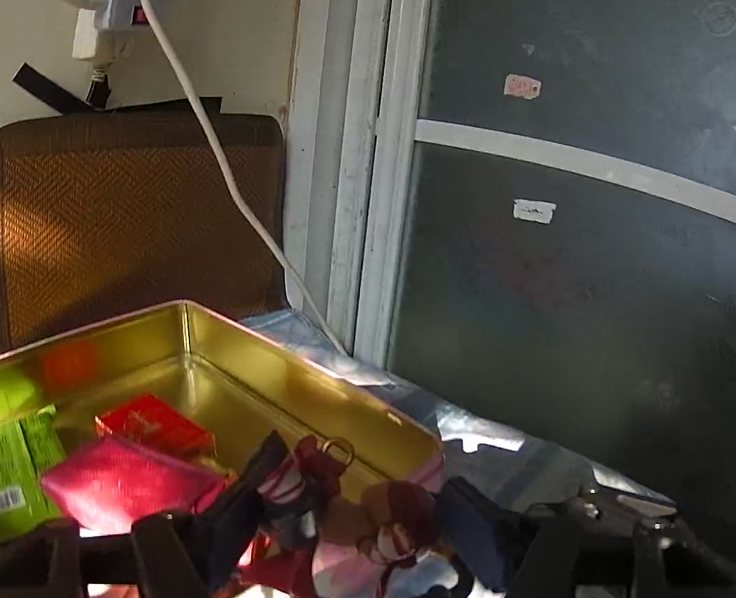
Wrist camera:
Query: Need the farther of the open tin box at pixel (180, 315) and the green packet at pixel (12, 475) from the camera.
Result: the open tin box
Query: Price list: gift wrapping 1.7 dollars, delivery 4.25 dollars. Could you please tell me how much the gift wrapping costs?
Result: The gift wrapping costs 1.7 dollars.
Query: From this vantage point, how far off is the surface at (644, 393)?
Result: about 42.9 cm
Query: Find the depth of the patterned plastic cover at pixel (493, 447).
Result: about 39.0 cm
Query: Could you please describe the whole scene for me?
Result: A shiny open container holding several colourful items sits on a sunlit surface, with dark gripper parts along the bottom edge of the view. Behind it are a woven brown chair back, a pale cable and a pale wall. On the right is a dark panelled door with a light frame.
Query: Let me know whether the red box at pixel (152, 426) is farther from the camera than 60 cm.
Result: nope
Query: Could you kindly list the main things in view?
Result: In view are a gold-coloured tray, green packaging, a red box, a pink pouch, a patterned fabric item, a chair back, a white cable and a door.
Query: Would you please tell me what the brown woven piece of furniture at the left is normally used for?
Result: It looks like a chair, which is normally used for sitting on.
